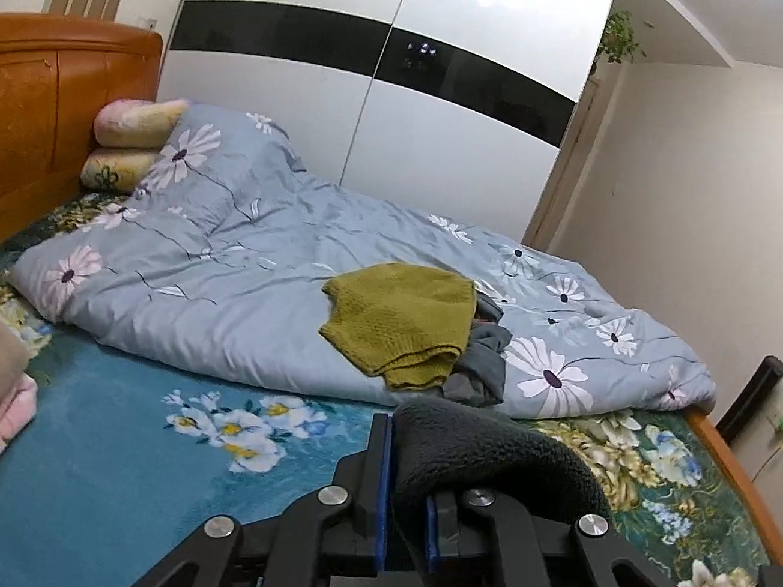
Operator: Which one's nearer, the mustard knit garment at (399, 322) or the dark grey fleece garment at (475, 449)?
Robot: the dark grey fleece garment
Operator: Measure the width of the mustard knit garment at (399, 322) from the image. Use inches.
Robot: about 9.4 inches
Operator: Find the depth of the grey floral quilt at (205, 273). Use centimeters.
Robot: about 62.0 centimeters
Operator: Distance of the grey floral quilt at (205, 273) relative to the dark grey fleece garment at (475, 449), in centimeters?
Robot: about 66.4 centimeters
